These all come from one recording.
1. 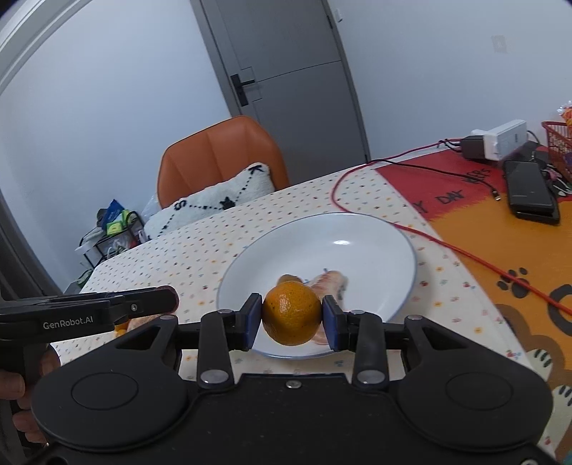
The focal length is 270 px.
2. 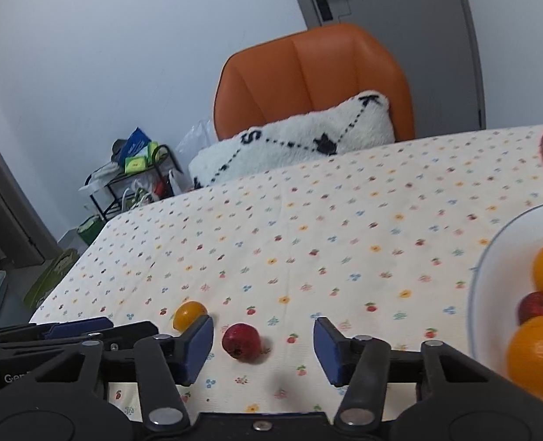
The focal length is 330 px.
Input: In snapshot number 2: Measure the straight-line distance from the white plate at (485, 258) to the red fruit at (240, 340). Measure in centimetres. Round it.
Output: 15
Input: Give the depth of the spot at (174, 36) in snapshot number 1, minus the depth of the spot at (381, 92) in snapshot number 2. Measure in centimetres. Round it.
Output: 62
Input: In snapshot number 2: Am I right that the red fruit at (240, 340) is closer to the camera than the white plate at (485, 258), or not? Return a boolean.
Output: false
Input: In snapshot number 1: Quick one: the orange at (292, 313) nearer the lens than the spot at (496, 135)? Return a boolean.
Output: true
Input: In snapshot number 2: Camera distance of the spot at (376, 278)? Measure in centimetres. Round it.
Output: 22
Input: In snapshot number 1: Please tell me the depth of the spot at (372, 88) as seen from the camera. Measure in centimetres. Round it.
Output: 137
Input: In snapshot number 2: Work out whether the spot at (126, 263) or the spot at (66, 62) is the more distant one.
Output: spot at (66, 62)
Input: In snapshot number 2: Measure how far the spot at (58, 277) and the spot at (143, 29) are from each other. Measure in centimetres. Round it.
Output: 181
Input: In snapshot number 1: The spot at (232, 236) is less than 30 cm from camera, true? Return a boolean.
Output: false
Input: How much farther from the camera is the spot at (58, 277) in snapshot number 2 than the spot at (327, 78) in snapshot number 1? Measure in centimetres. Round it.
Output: 43
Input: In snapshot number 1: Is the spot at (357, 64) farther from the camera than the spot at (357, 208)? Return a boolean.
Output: true
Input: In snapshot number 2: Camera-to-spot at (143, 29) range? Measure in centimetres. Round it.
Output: 152
